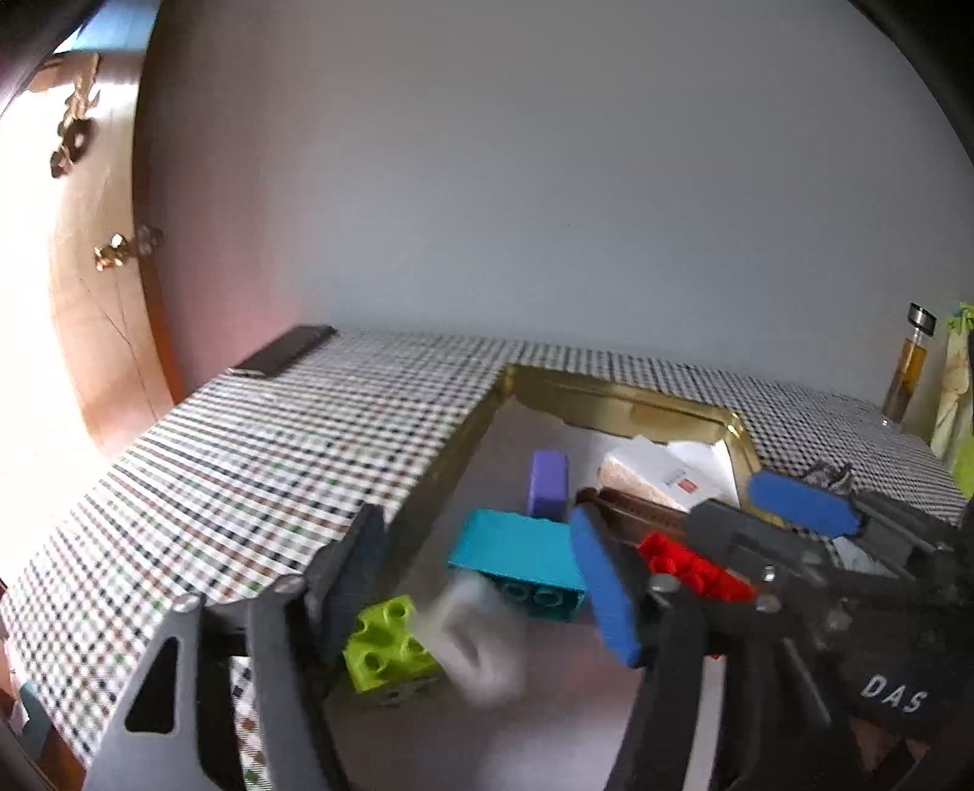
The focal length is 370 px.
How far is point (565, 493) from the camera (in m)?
0.180
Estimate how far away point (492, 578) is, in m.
0.149
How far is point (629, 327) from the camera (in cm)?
45.9
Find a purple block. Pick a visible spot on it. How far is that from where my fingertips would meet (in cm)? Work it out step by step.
Where the fingertips would meet: at (475, 512), depth ~ 13.1 cm
Purple block: at (549, 468), depth ~ 19.6 cm
Forward = object depth - fingertip depth = 19.6 - 13.1 = 6.5 cm
Right of the fingertips ~ 3.9 cm
Down from the fingertips ~ -0.6 cm
Distance = sqrt(forward**2 + right**2 + down**2) = sqrt(6.5**2 + 3.9**2 + (-0.6)**2) = 7.6 cm
